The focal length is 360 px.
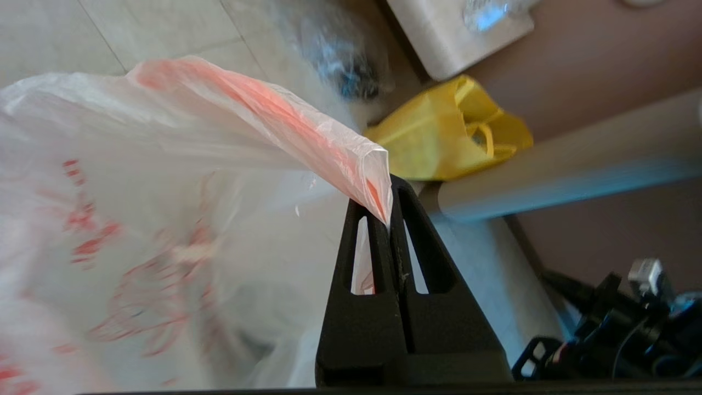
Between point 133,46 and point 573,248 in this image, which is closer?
point 133,46

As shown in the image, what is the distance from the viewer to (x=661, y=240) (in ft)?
3.129

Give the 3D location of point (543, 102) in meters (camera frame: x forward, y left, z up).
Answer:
(1.010, -0.567, 0.294)

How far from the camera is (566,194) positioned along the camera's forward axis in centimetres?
72.2

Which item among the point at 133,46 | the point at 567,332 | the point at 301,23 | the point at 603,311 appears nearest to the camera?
the point at 603,311

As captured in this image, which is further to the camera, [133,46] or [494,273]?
[494,273]

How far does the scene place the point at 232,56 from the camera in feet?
3.140

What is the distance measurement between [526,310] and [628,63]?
86.4cm

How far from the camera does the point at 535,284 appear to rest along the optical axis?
1.345 metres

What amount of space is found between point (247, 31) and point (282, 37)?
0.345 ft

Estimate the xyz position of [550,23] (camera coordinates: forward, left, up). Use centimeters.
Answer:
(92.5, -54.0, 48.2)

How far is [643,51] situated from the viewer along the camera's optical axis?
0.803m

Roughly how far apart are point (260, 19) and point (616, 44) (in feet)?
3.100

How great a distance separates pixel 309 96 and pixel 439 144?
40.1cm

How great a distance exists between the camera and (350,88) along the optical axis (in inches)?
41.20

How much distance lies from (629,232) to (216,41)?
4.267 feet

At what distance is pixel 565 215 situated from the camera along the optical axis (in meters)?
1.176

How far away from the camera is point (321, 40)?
99.4 cm

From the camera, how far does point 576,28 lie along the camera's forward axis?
88.7 cm

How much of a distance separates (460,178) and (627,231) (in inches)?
20.82

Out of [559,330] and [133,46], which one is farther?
[559,330]

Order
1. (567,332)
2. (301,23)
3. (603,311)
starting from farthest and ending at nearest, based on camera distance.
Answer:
(567,332), (301,23), (603,311)

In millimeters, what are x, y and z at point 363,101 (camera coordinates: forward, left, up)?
(1104, -47, 321)
